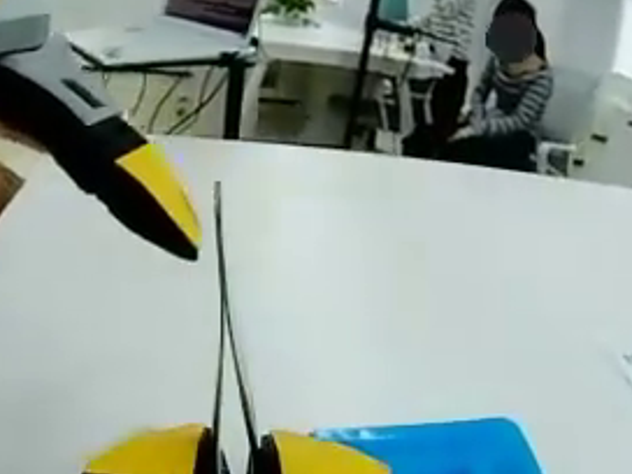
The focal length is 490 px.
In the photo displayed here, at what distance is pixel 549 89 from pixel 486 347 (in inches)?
74.67

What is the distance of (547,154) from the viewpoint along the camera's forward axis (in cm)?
197.3

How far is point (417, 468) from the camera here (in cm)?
24.2

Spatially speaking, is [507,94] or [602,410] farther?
[507,94]

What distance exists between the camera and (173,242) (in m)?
0.17

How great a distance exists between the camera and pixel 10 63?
0.17 meters

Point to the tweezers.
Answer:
[221,317]

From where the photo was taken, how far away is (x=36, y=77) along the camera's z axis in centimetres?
17.6

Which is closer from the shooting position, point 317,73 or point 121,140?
point 121,140

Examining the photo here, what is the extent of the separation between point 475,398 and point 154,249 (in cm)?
29.4

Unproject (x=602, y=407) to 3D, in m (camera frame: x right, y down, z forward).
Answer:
(0.237, 0.138, 0.333)

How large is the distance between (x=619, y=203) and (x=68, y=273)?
0.92m

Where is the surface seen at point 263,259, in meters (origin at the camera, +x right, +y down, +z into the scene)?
(-0.047, 0.020, 0.443)

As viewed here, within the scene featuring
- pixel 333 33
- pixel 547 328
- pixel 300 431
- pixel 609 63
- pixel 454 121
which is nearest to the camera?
pixel 300 431

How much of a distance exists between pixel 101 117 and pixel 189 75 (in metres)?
3.53

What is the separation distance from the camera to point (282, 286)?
41.0 cm

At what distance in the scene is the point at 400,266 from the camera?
0.48 metres

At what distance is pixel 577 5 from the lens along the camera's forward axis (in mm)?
3385
